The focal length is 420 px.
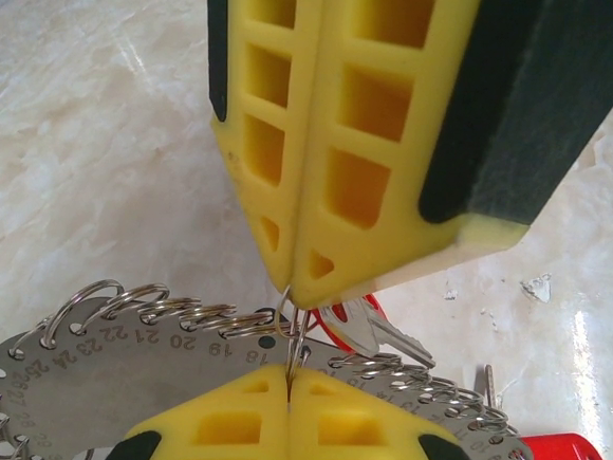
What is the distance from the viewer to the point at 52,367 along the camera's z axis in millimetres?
102

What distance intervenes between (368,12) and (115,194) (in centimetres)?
28.8

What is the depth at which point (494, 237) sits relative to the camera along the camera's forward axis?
5.8cm

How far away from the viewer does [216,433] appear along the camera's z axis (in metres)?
0.071

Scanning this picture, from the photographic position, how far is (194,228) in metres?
0.270

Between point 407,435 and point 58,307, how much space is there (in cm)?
25.3

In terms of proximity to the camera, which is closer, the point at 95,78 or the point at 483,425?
the point at 483,425

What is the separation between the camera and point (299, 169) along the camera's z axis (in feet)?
0.210

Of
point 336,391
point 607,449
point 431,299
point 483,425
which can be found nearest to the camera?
point 336,391

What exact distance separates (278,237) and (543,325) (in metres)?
0.182

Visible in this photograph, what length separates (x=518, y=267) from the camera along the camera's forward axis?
22.3 centimetres

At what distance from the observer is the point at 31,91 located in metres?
0.397

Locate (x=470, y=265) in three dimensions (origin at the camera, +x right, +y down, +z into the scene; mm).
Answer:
(88, 19, 227)

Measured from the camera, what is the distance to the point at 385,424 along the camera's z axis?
0.068 metres

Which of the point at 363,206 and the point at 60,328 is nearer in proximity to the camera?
the point at 363,206

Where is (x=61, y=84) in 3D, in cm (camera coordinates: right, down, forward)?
(-23.9, -14.3, 39.5)

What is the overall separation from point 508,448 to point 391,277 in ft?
0.335

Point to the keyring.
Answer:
[114, 372]
